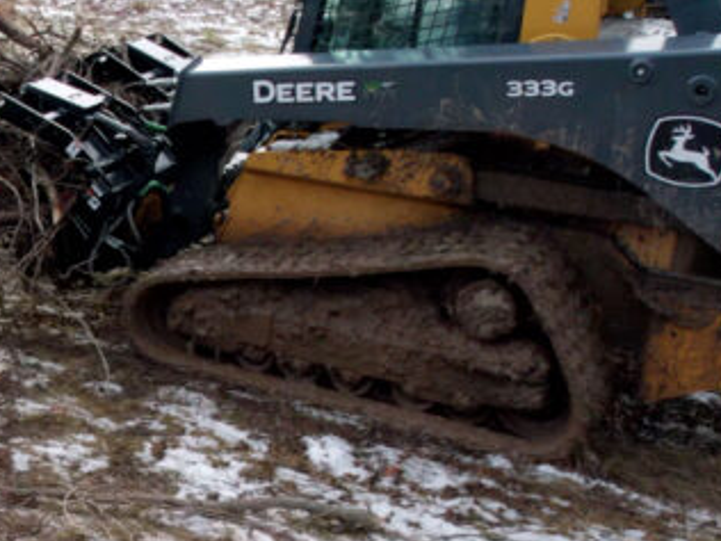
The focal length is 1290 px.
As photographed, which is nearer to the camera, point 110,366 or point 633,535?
point 633,535

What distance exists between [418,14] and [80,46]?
10.1ft

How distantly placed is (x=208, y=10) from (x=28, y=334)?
6.71 metres

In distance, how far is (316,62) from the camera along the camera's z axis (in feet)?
18.1

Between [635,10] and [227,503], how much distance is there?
2778 mm

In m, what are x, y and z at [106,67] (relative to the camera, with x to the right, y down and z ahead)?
(-1.43, -1.15, 7.25)

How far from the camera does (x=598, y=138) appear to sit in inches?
199

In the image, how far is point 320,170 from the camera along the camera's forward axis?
5.62 meters

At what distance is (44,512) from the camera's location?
15.1 ft

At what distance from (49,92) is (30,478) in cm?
219

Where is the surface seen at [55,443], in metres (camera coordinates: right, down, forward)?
(-1.24, 0.70, 5.18)

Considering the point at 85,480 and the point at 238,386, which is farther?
the point at 238,386

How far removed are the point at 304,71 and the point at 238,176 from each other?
0.63 m

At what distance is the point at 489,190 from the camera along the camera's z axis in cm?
548

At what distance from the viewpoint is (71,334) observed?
6.26m

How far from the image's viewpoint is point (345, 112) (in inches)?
216

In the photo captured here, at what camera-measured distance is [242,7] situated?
40.8 feet

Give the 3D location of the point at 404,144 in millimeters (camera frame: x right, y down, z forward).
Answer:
(192, -546, 5664)

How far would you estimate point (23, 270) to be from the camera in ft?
20.3

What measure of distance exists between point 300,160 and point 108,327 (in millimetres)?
1434
